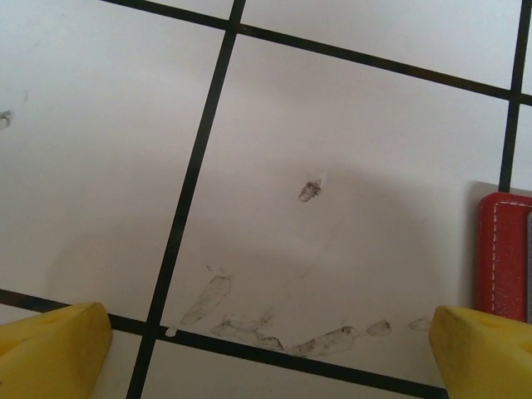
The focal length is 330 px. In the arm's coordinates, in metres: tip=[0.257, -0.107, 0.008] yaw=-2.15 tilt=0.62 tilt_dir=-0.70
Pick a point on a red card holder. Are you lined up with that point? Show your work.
Red card holder: pixel (501, 273)
Going straight down, the gripper lands at: (268, 318)
Offset right in the picture ≈ 0.071 m
Offset up in the picture ≈ 0.013 m
Picture right, in the arm's axes = (cos(yaw), sin(yaw)) = (cos(-2.15), sin(-2.15)) = (-0.547, -0.837)
Picture up, in the arm's axes = (-sin(yaw), cos(yaw)) = (0.837, -0.547)
Move = offset right × picture right + offset up × picture up = 0.071 × (-0.547, -0.837) + 0.013 × (0.837, -0.547) = (-0.028, -0.067) m
Target = tip + move = (0.257, -0.107) + (-0.028, -0.067) = (0.229, -0.174) m
Distance to move = √((-0.028)² + (-0.067)²) = 0.073 m
Lined up (within 0.02 m)? 0.073 ≥ 0.02, so no
